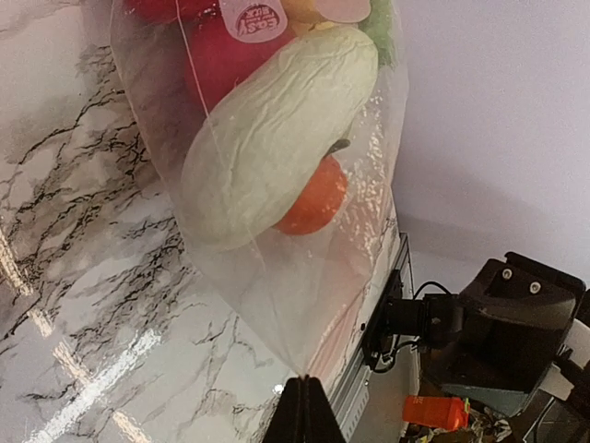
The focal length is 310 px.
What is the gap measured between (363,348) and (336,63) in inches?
16.12

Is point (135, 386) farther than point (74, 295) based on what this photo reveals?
Yes

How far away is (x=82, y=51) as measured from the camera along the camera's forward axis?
0.121m

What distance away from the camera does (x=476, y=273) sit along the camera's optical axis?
0.615 metres

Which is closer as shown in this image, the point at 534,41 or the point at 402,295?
the point at 534,41

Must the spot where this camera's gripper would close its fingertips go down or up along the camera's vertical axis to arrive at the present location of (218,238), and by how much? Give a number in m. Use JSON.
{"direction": "up", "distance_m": 0.049}

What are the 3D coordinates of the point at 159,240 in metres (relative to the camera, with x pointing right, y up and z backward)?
(-0.082, -0.007, -0.170)

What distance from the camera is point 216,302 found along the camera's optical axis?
8.07 inches

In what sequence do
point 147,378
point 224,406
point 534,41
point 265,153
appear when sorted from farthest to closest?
point 534,41 → point 224,406 → point 147,378 → point 265,153

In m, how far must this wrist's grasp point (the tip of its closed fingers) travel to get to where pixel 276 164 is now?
0.078

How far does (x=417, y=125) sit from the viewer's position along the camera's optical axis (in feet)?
1.761

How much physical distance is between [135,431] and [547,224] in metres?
0.698

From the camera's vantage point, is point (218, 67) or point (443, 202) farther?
point (443, 202)

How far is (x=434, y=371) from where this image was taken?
135mm

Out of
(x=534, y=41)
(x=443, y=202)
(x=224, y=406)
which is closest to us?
(x=224, y=406)

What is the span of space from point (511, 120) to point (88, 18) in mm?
599

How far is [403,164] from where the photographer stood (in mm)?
585

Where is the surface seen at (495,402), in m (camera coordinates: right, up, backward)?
(0.108, -0.097, -0.131)

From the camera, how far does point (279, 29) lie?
0.393ft

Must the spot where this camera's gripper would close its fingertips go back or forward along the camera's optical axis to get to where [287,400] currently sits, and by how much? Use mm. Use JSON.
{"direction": "back", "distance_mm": 17}

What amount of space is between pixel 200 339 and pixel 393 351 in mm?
413

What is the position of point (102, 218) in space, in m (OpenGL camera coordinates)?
(-0.102, 0.005, -0.139)

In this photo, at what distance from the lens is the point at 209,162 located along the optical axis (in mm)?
105

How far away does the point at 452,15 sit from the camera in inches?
16.13

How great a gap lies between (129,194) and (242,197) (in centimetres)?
8.7

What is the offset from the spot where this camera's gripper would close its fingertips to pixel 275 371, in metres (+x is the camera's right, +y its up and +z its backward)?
(-0.023, -0.074, -0.163)

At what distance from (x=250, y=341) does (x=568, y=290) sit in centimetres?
23.0
